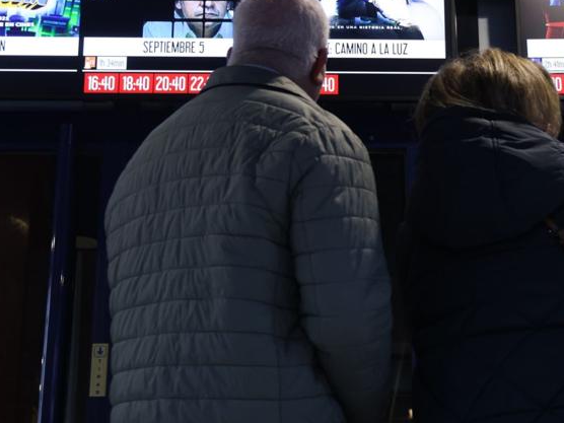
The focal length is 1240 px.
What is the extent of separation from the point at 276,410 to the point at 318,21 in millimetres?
782

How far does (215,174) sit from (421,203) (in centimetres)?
39

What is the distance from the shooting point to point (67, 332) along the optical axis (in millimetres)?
4032

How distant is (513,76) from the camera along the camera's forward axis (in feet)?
7.56

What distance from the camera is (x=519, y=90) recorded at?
2.29 meters

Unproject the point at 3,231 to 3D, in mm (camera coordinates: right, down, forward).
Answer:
(-936, 67, 4236)

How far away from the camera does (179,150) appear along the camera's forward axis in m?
2.18

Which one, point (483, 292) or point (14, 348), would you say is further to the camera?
point (14, 348)

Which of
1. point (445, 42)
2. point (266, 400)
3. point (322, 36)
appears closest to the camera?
point (266, 400)

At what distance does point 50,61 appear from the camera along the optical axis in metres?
4.04

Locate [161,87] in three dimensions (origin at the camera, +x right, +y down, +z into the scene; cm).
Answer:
(-39, -40, 401)

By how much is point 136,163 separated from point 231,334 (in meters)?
0.43

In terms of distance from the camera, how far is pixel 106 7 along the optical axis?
4.10 meters

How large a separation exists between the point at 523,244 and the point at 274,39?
0.61 m

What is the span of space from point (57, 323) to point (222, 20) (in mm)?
1109

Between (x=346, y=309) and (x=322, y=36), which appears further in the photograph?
(x=322, y=36)

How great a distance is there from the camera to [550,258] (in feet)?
6.71

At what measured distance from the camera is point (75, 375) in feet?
13.1

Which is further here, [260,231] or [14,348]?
[14,348]

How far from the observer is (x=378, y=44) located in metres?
4.04

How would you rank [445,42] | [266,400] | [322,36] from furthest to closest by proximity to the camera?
[445,42] → [322,36] → [266,400]

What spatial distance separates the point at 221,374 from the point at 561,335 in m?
0.55

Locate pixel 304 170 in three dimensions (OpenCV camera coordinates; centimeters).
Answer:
(4, -7, 206)
